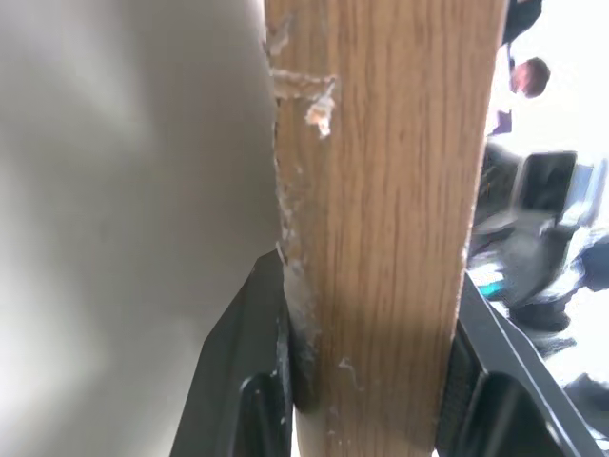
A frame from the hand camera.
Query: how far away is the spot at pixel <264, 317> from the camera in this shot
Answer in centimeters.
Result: 6.4 cm
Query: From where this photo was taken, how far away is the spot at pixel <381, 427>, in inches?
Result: 2.6 in
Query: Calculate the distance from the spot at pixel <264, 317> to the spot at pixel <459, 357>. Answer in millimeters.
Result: 32 mm
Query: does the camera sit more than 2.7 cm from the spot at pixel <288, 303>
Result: yes
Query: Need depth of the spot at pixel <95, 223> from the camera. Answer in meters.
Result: 0.081 m
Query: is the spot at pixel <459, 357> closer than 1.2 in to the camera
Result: no
